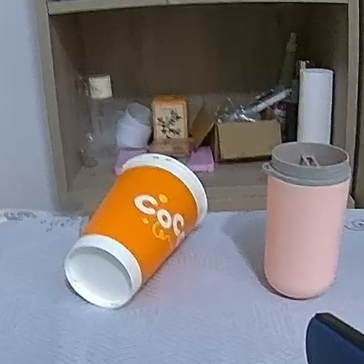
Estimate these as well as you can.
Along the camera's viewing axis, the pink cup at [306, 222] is 367 millimeters out.
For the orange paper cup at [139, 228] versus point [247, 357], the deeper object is the orange paper cup at [139, 228].
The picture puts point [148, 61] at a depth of 1021 millimeters.
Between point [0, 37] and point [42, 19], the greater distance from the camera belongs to point [0, 37].
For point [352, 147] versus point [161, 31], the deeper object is point [161, 31].
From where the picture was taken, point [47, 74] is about 762 millimeters away.
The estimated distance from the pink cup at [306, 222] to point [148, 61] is 726 millimeters.
